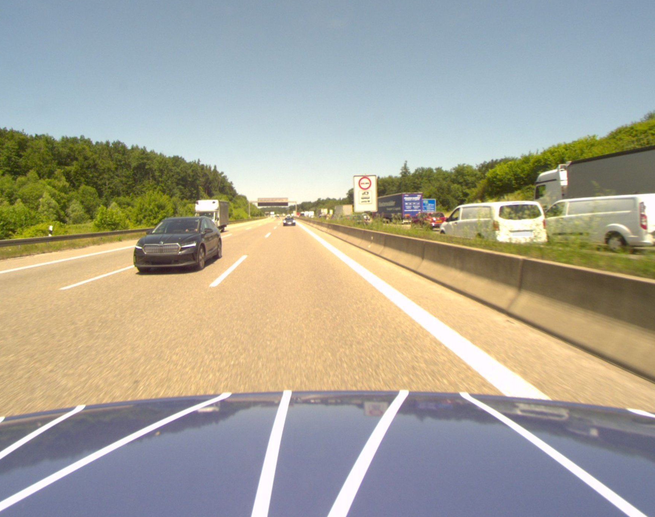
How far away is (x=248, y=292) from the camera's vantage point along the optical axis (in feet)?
24.8

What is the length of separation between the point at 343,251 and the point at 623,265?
35.0ft

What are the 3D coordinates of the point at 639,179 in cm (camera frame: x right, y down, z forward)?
(1285, -343, 1580)

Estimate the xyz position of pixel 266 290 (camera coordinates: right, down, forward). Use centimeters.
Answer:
(-139, 69, 759)

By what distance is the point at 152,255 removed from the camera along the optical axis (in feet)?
29.6

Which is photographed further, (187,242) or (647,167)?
(647,167)

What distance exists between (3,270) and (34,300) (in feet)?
22.0

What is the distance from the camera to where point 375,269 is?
1042cm

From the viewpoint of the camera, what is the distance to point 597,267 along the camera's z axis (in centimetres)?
555

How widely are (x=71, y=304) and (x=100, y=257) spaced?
30.9 ft

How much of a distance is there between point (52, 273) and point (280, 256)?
7.87m

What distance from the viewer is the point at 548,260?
6.26 meters

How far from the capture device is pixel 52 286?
8296mm

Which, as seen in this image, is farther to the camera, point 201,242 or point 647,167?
point 647,167

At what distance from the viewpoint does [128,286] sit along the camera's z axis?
8.32m

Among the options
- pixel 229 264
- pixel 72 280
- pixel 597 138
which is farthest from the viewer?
pixel 597 138

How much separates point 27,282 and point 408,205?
40.2m

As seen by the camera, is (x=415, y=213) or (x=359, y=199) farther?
(x=415, y=213)

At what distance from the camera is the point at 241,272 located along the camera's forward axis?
10028mm

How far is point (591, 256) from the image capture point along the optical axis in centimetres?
493

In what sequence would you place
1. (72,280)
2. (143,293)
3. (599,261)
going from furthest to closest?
(72,280) > (143,293) > (599,261)

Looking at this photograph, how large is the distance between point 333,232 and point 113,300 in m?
20.1

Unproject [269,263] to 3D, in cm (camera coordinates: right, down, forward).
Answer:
(-208, 15, 1185)
